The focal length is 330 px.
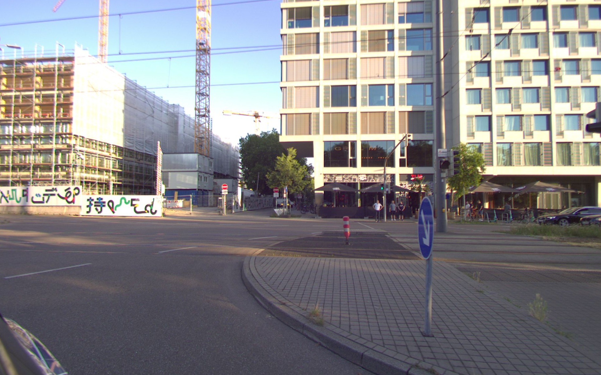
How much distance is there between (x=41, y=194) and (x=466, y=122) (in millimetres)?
44926

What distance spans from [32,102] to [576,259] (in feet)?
203

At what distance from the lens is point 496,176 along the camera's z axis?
119ft

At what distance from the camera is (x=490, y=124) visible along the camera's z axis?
34.5 m

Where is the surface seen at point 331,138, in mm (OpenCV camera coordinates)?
(3511, -5425, 37197)

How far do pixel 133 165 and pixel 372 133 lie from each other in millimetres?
44911

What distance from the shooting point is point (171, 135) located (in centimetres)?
7061

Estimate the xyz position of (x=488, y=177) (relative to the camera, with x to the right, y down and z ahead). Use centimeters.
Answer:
(1981, -98, 3498)

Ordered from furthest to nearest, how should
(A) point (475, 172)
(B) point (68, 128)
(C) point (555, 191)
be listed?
(B) point (68, 128), (C) point (555, 191), (A) point (475, 172)

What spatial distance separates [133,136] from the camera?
56.3m

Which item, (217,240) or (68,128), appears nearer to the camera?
(217,240)

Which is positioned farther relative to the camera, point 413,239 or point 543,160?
point 543,160

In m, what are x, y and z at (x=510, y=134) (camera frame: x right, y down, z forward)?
(21.55, -5.29, 34.02)

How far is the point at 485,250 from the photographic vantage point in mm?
9121

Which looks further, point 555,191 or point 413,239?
point 555,191

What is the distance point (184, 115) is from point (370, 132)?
54416 millimetres

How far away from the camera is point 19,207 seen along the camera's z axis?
113 ft

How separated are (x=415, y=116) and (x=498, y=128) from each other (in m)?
8.24

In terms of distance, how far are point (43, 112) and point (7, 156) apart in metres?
10.7

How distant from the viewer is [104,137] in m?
48.9

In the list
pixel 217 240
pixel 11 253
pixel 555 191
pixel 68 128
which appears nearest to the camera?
pixel 11 253

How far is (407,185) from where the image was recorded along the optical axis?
36659 millimetres

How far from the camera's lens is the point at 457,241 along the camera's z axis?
11226mm
